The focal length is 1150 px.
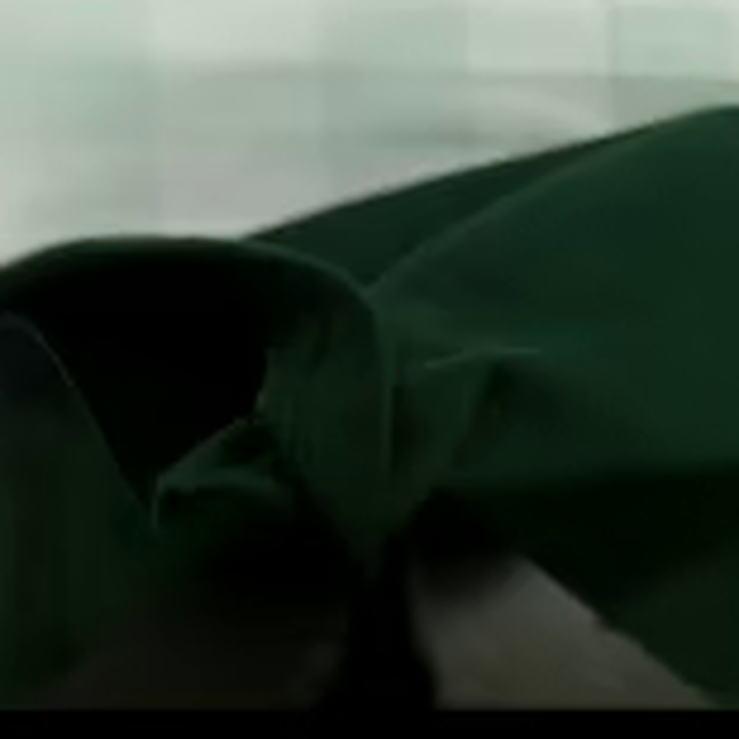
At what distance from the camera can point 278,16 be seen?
27.0 cm

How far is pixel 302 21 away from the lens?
0.891 feet

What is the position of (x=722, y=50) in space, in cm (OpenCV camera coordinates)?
(9.5, -8.6, 30.3)

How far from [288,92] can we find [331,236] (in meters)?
0.036

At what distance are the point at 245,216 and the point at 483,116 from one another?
6.6cm

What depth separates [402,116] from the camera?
0.276 metres

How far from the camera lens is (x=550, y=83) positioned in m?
0.288

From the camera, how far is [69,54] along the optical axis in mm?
256

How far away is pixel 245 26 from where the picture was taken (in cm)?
26.8

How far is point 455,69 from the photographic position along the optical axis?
0.281 meters

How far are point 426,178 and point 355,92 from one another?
0.027 metres

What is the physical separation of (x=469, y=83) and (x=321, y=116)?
0.040 meters

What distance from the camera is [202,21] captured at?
0.869ft

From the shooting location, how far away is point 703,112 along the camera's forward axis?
0.961ft

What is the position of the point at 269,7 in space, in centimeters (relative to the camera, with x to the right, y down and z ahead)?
(-2.4, -8.6, 27.0)

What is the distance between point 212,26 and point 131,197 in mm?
46

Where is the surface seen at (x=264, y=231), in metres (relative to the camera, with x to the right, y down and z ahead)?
(-0.024, -0.032, 0.262)
